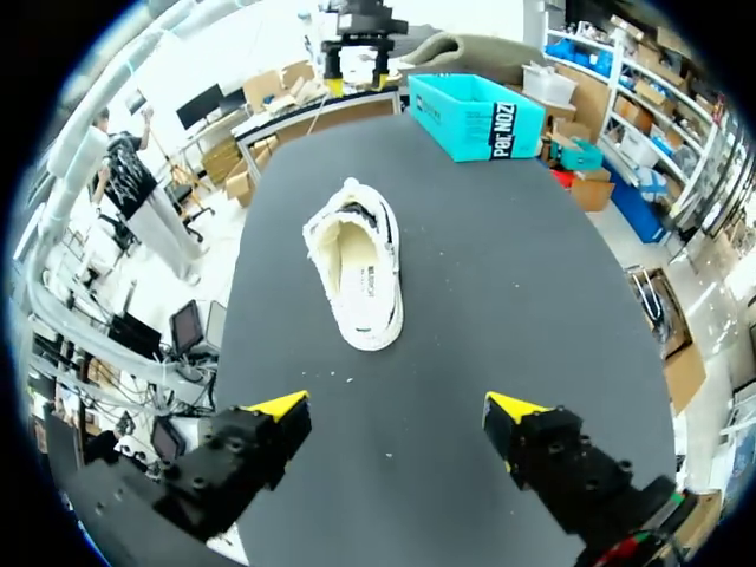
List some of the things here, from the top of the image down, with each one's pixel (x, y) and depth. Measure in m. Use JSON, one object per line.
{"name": "blue plastic bin", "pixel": [473, 117], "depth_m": 0.363}
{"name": "white shoe", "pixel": [352, 241], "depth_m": 0.312}

